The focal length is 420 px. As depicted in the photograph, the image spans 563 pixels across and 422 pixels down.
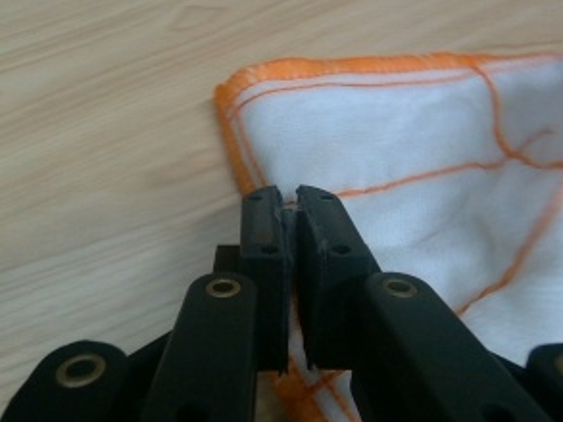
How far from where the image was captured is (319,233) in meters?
0.082

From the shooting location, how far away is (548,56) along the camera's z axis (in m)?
0.149

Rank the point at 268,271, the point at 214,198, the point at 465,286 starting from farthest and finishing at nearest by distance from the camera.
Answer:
the point at 214,198, the point at 465,286, the point at 268,271

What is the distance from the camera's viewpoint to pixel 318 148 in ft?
0.361

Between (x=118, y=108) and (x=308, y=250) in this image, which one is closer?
(x=308, y=250)

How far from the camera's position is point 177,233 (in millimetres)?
114

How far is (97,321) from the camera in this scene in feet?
0.335

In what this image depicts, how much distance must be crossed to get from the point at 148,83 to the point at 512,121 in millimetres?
110

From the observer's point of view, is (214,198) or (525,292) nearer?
(525,292)

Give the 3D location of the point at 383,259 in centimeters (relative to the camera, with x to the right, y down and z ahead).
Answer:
(2.3, 1.1, 9.9)

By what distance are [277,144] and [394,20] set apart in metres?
0.080

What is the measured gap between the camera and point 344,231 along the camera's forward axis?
83 millimetres

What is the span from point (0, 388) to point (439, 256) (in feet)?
0.357

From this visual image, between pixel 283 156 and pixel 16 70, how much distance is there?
100 millimetres

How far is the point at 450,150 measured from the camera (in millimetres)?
114

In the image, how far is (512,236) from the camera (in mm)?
101

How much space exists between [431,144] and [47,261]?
108 mm

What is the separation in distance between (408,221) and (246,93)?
0.202 ft

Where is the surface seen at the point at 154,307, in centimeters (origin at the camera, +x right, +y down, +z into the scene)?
(-3.3, 2.5, 10.5)

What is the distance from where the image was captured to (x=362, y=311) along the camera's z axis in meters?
0.072

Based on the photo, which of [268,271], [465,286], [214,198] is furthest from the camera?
[214,198]

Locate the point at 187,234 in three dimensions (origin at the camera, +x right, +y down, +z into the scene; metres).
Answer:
(-0.026, 0.007, 0.113)
